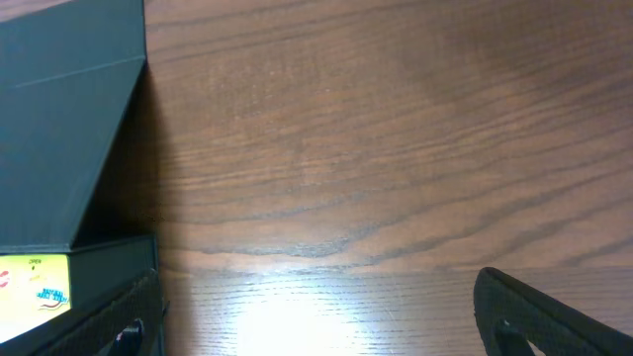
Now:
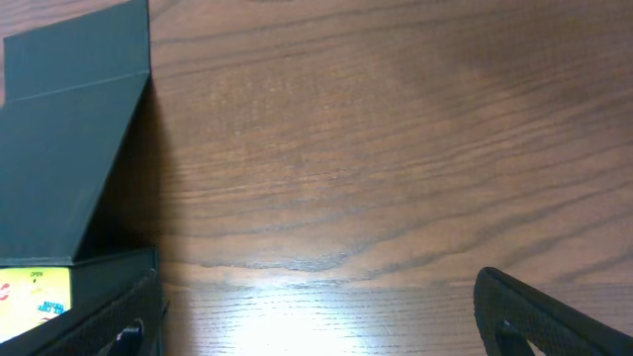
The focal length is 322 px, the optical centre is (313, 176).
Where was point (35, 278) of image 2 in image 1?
[33, 265]
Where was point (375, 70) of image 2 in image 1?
[377, 52]
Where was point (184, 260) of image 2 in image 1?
[184, 247]
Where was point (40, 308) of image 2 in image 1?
[39, 294]
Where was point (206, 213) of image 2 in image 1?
[206, 199]
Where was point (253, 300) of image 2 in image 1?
[255, 286]
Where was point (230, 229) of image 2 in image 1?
[231, 216]
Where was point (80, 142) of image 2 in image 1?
[77, 129]
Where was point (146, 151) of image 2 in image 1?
[145, 138]
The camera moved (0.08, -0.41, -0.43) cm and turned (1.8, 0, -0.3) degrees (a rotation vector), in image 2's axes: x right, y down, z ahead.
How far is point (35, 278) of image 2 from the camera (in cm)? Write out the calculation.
Match in image 1: (33, 265)
Lens distortion: small
Without the rotation = (33, 265) rotated by (-1.8, 0, 0.3) degrees = (30, 274)
Disparity in x = 30 - 35 = -5 px, too small to triangulate
Depth by eye ~ 23.7 cm
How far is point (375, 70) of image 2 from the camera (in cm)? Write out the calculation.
Match in image 1: (377, 52)
Lens distortion: small
Without the rotation = (377, 52) rotated by (-1.8, 0, 0.3) degrees = (377, 64)
Disparity in y = 64 - 70 = -6 px, too small to triangulate
Depth by eye ~ 24.8 cm
